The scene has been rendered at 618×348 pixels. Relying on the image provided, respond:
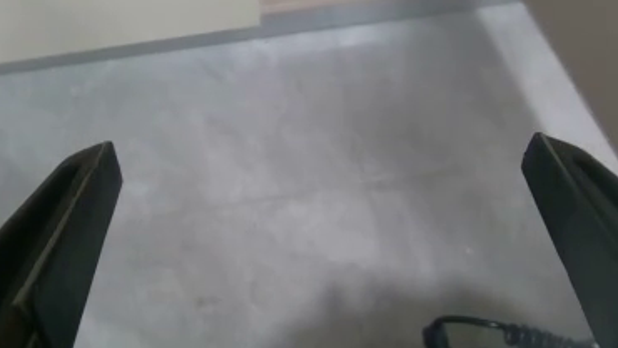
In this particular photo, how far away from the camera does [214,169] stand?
78.3 centimetres

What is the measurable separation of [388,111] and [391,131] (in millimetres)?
32

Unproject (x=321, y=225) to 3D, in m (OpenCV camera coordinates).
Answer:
(0.017, 0.071, 0.769)

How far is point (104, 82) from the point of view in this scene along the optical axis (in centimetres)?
80.7

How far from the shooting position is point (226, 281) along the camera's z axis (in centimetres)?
73.6

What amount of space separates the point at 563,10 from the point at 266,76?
16.24 inches

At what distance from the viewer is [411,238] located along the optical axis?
77.3 centimetres

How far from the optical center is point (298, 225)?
30.19 inches

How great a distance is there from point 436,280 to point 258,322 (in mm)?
251

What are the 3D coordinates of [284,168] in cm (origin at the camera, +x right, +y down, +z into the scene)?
(-3.5, -0.9, 79.2)

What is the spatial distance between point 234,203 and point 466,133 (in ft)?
1.182

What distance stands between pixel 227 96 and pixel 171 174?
0.147 meters

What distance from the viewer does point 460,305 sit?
2.455 feet

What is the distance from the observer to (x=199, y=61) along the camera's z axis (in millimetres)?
832

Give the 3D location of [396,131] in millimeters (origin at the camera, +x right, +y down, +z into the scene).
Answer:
(130, -63, 822)

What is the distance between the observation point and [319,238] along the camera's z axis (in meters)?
0.763

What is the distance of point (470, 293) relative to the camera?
2.484 feet

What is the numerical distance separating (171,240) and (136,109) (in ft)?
0.672
